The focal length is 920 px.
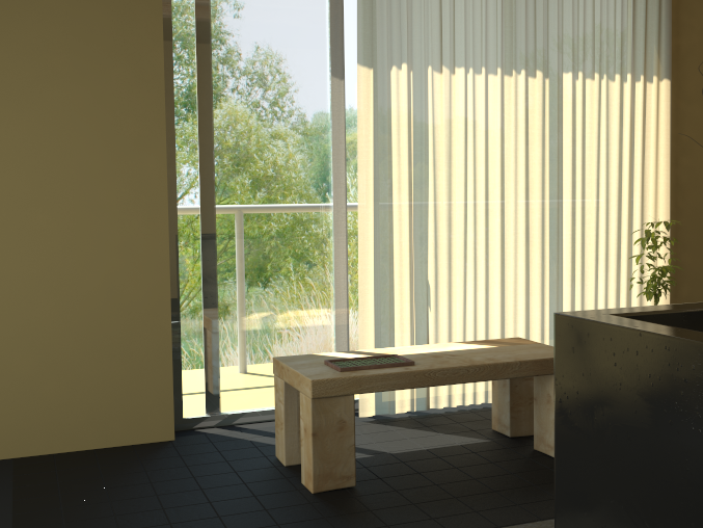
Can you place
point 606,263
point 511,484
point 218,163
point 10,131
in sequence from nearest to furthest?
point 511,484, point 10,131, point 218,163, point 606,263

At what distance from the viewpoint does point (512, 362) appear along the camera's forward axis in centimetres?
346

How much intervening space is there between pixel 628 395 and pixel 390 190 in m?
2.45

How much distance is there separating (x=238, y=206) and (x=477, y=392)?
1442mm

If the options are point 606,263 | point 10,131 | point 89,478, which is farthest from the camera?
point 606,263

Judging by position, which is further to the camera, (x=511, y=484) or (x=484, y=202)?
(x=484, y=202)

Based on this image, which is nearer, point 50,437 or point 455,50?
point 50,437

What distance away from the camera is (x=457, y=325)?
440 centimetres

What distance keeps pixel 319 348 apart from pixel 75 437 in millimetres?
1147

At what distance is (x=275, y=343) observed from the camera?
4.31 metres

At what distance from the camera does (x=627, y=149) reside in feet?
15.3

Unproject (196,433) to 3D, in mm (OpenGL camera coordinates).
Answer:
(-677, -746, -4108)

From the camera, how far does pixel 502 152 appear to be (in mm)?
4404

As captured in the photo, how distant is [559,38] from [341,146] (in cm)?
121

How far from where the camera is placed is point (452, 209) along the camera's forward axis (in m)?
4.33

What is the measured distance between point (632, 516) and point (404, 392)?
245 centimetres

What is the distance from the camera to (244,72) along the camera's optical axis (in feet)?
13.7

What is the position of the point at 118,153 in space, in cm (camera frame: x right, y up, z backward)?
(-96, 46, -386)

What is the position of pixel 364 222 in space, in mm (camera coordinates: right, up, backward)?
(63, 187, -4190)

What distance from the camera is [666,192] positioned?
475 centimetres

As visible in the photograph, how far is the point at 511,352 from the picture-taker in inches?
143

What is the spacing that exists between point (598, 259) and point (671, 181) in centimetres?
63

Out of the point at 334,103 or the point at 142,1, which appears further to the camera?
the point at 334,103
